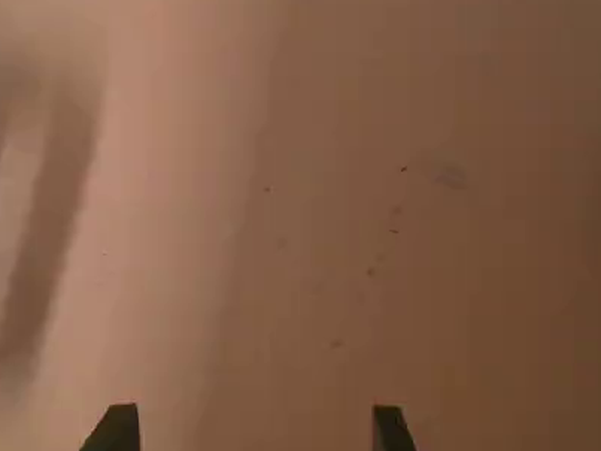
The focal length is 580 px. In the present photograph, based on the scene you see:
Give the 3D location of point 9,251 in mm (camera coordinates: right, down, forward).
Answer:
(-257, 23, 503)

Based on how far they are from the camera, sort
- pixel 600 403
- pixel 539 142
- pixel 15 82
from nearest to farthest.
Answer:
1. pixel 15 82
2. pixel 539 142
3. pixel 600 403

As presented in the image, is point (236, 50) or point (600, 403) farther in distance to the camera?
point (600, 403)

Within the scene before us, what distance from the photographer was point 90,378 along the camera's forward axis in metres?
0.522

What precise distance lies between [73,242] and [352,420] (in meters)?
0.302

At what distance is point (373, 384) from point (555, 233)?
0.216m

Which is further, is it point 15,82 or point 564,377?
point 564,377

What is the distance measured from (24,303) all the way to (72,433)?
0.129 metres

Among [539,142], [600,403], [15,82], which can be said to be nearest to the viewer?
[15,82]

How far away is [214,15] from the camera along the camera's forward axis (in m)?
0.486

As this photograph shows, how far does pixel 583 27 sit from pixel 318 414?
42.0cm

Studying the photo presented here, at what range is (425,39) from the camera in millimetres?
499

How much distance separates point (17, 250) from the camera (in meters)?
0.503

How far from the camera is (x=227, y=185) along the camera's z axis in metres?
0.506

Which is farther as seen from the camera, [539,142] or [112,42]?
[539,142]

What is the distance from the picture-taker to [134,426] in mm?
141

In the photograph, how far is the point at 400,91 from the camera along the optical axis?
0.504 metres

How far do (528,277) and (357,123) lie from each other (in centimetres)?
21.2

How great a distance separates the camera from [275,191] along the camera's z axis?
509 millimetres

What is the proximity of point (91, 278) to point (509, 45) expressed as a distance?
421 millimetres

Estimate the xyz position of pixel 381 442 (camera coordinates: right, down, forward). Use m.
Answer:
(0.017, 0.047, 0.125)

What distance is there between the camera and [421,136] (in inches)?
20.09

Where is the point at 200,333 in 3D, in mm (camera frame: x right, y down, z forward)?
(-91, 98, 522)
